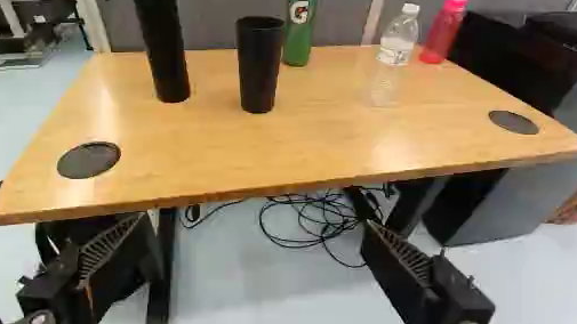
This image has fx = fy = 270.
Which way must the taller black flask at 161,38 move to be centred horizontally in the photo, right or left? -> Right
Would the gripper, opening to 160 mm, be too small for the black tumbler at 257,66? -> No
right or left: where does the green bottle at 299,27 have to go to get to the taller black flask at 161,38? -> Left
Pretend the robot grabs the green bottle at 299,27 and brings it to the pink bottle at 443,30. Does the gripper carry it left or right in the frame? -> Right
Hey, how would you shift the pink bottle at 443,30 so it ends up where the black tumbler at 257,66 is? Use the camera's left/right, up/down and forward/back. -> Left: 522 mm; down: 192 mm; back: 246 mm
